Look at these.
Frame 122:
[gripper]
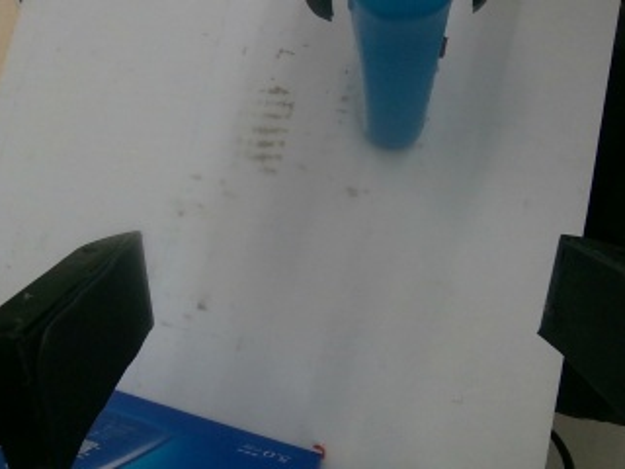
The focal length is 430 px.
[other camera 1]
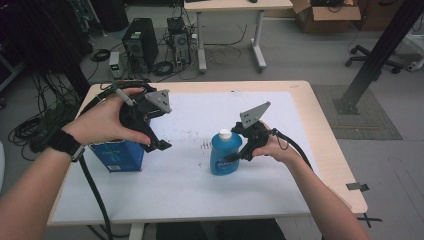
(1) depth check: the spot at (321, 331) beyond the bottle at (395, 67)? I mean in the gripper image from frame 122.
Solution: yes
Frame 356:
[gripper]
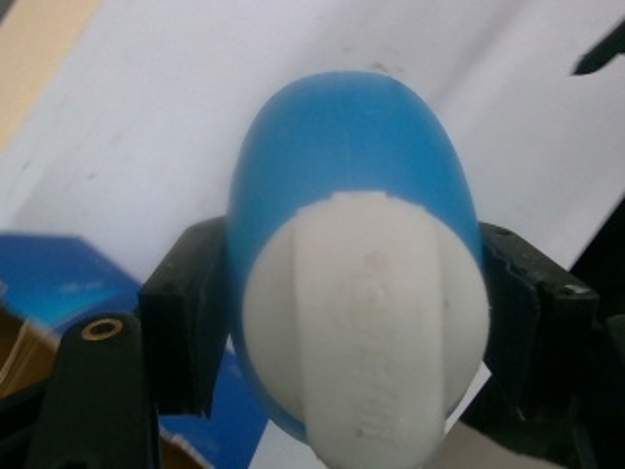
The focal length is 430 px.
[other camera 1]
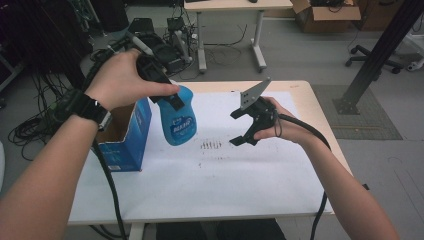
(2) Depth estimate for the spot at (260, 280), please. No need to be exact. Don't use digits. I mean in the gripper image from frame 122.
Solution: three hundred twenty-one millimetres
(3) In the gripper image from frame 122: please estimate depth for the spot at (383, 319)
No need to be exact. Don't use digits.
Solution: three hundred five millimetres
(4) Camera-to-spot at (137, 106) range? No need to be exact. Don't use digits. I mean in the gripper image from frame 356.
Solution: four hundred four millimetres
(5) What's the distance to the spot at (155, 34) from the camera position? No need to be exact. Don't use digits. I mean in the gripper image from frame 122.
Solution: three hundred sixty-five millimetres
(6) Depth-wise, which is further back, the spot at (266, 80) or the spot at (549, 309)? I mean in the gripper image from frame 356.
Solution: the spot at (266, 80)
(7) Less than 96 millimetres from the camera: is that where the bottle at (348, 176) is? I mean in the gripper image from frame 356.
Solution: yes
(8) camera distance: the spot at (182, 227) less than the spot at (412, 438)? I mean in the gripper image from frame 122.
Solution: no
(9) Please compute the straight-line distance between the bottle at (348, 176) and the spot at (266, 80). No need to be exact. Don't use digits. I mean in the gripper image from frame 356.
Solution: three hundred fifty-one millimetres
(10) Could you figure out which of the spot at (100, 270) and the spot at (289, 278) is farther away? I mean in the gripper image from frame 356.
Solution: the spot at (100, 270)
